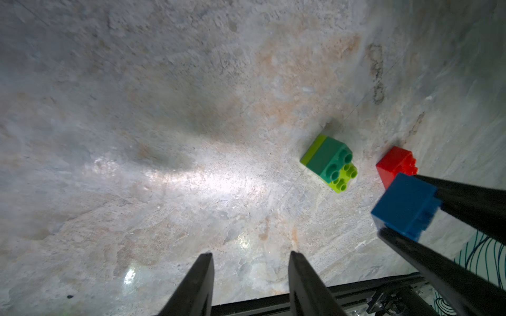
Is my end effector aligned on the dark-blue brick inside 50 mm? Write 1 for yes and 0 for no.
0
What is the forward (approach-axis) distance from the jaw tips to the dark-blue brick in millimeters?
33 mm.
